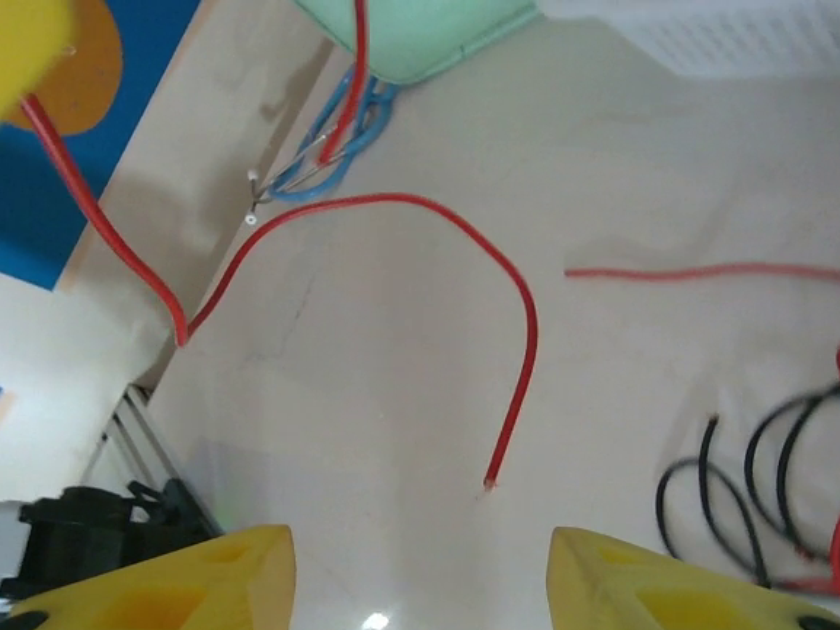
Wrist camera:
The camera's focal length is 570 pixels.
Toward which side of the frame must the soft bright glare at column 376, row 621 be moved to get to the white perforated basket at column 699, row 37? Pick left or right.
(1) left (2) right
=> (2)
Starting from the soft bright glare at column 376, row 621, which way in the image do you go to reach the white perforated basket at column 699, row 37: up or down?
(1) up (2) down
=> (1)
